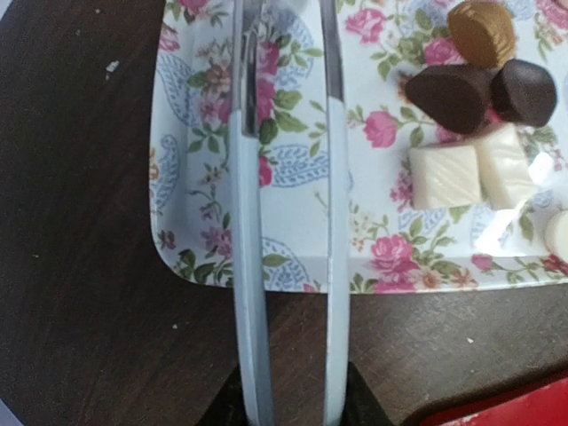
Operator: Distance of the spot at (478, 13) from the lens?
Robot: 82 millimeters
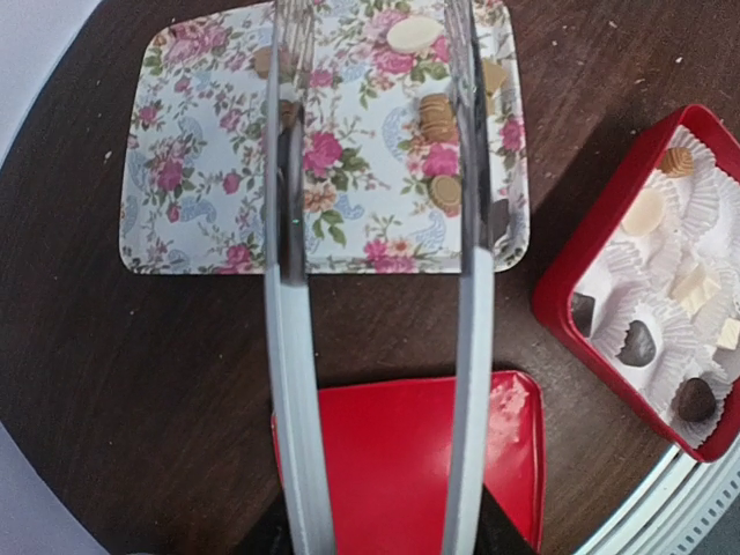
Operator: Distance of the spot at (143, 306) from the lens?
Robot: 273 millimeters
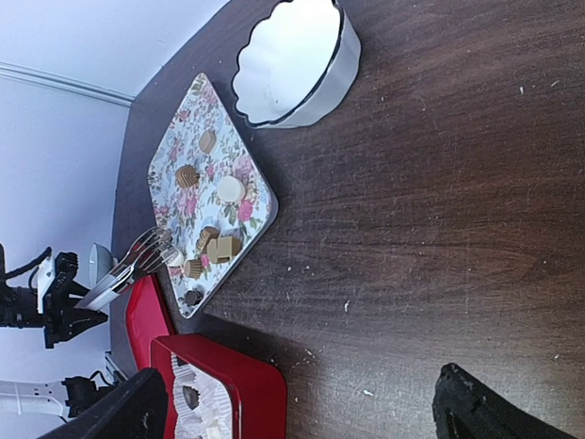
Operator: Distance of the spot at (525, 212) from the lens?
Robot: 151 millimeters
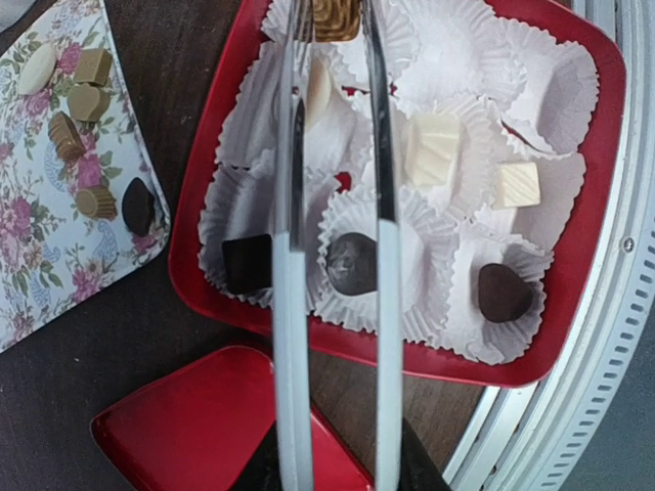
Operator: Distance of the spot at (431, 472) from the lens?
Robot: 64 millimeters
